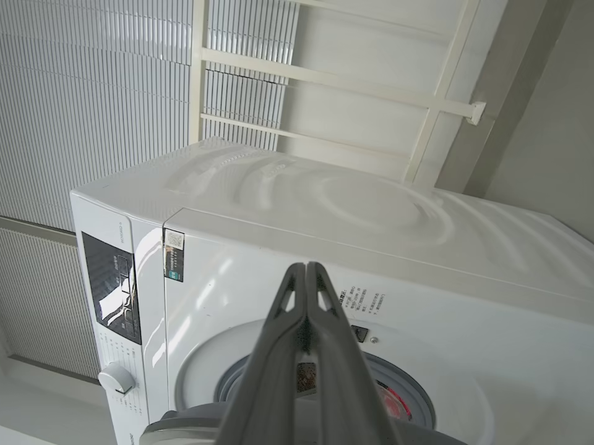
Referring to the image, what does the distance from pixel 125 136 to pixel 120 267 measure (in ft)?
3.620

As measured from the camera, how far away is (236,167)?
552 mm

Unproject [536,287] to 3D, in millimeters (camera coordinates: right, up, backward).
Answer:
(268, -73, -336)

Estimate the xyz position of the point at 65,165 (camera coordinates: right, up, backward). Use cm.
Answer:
(-104.7, 25.9, -135.4)

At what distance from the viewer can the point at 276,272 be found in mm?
322

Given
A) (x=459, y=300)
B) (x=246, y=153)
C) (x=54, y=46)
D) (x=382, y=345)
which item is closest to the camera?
(x=459, y=300)

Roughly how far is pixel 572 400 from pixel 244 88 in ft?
3.780

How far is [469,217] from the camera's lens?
0.520 meters

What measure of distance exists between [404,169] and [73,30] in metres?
1.345

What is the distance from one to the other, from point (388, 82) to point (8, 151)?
1.677 metres

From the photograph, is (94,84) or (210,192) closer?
(210,192)

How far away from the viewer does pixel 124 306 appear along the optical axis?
1.288 ft

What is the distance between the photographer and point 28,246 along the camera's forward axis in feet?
5.130

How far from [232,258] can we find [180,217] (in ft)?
0.270

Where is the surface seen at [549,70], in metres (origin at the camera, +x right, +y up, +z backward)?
(0.679, 0.410, -0.793)

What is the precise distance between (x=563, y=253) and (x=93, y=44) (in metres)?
1.531

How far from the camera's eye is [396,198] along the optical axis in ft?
1.777

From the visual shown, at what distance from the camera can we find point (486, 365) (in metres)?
0.339

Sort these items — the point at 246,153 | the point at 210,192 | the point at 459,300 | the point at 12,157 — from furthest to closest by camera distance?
the point at 12,157
the point at 246,153
the point at 210,192
the point at 459,300

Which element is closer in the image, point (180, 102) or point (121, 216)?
point (121, 216)

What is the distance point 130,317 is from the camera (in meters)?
0.397

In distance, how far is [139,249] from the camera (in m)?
0.348

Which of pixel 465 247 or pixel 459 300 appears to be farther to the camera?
pixel 465 247
